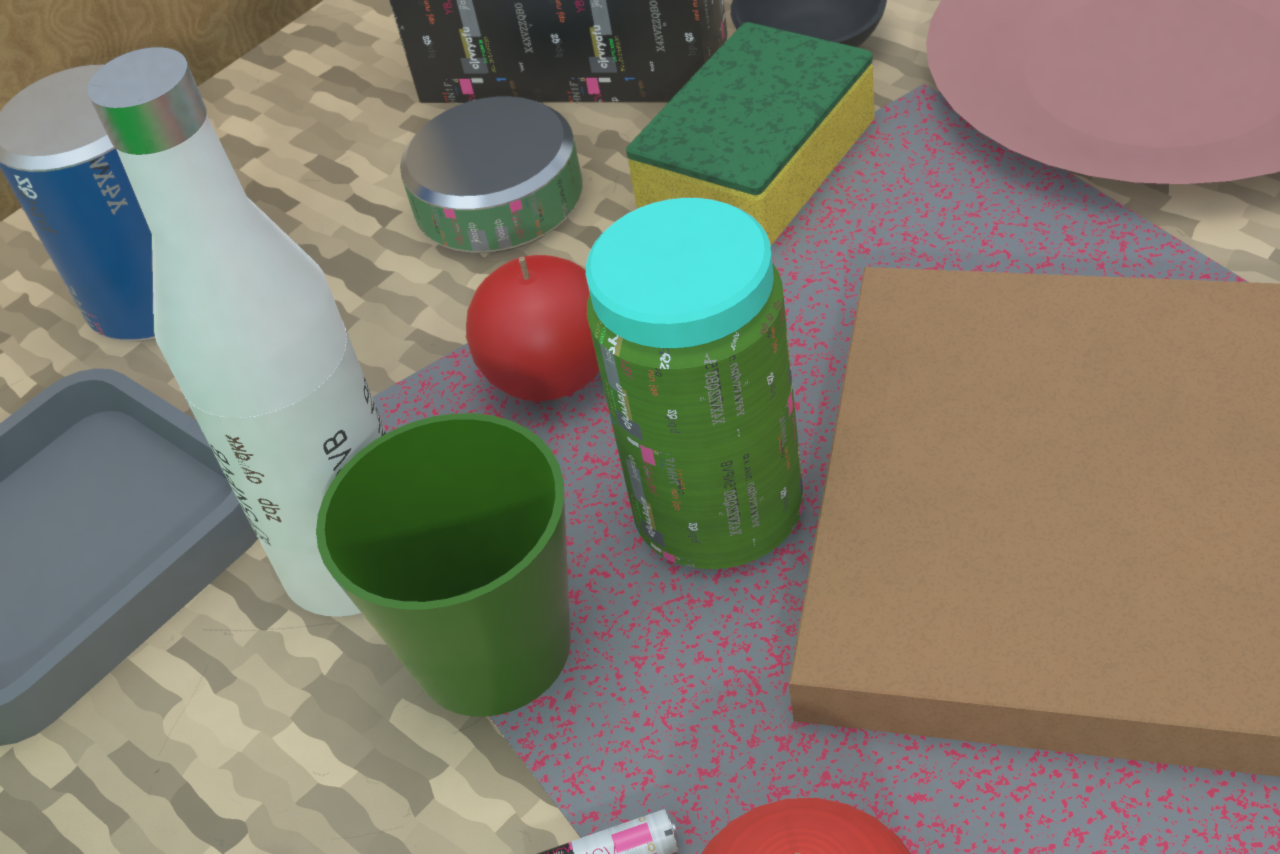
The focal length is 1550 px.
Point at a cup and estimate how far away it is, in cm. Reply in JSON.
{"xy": [453, 541], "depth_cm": 58.3}
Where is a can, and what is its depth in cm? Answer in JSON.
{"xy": [492, 174], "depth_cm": 72.6}
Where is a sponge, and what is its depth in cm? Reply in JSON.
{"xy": [757, 125], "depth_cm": 71.3}
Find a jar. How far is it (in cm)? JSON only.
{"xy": [698, 380], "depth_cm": 51.2}
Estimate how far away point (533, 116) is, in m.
0.753
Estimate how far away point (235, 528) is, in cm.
62.6
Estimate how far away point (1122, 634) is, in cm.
52.0
